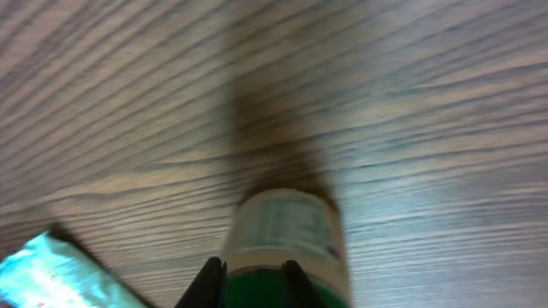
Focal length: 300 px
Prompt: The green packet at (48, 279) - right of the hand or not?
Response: No.

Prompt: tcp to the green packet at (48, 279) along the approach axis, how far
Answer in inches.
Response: 3.0 inches.

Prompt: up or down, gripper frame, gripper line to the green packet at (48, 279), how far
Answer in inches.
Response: 3.2 inches down.

